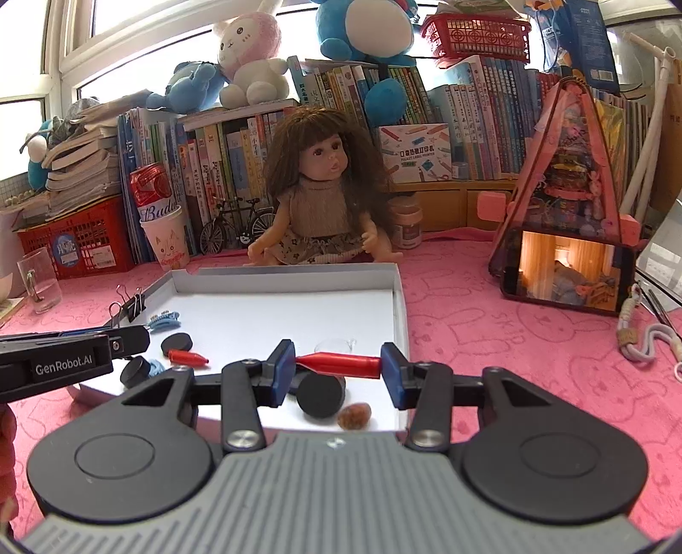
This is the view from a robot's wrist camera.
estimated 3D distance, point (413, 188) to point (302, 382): 38.2 centimeters
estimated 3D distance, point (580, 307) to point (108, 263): 77.1 centimeters
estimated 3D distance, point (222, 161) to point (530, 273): 51.0 centimeters
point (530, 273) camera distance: 30.4 centimeters
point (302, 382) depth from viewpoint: 21.5 centimeters
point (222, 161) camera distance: 52.0 centimeters
